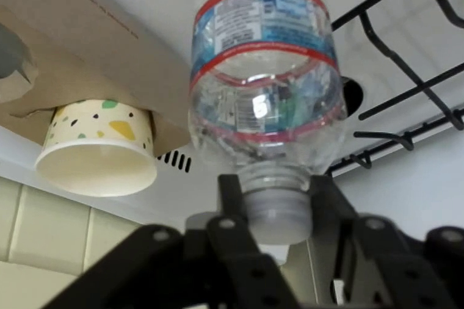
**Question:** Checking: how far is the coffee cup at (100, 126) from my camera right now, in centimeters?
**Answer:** Around 30.8 cm

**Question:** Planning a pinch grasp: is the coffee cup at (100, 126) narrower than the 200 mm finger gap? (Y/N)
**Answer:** Y

